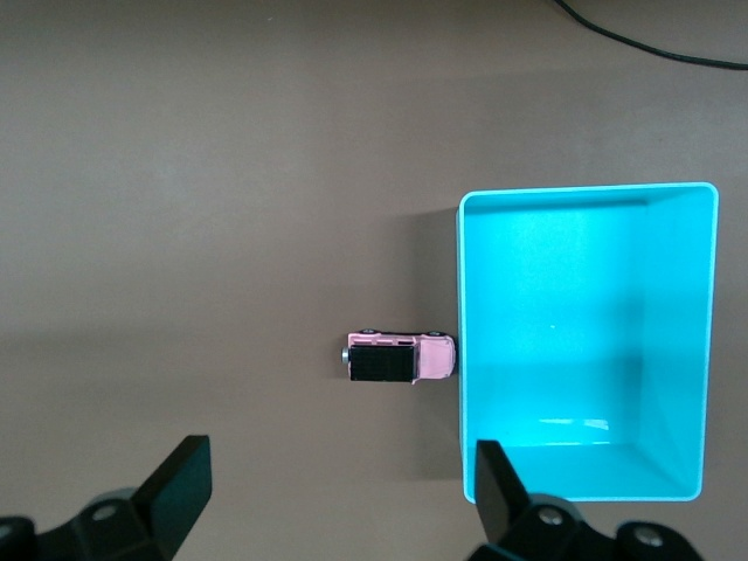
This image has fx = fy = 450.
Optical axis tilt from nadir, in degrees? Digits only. 8
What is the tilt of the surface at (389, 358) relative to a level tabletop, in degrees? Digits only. 3
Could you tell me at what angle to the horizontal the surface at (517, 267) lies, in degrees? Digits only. 1
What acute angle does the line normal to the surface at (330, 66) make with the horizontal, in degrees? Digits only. 90
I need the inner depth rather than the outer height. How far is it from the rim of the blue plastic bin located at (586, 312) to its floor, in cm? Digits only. 10
